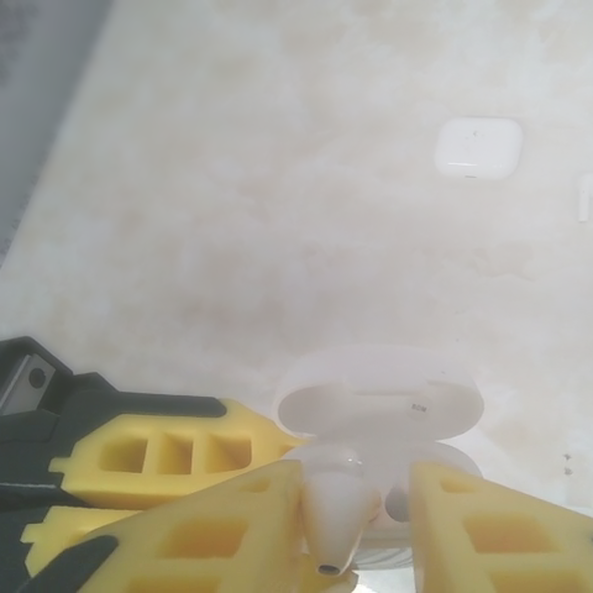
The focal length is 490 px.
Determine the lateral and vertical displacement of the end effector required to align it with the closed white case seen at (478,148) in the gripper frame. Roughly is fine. Right 9 cm and up 2 cm
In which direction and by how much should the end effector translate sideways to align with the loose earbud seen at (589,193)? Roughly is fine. Right 16 cm
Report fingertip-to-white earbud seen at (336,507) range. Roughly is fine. 1 cm
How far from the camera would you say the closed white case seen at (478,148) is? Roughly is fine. 34 cm
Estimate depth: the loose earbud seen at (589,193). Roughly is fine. 32 cm
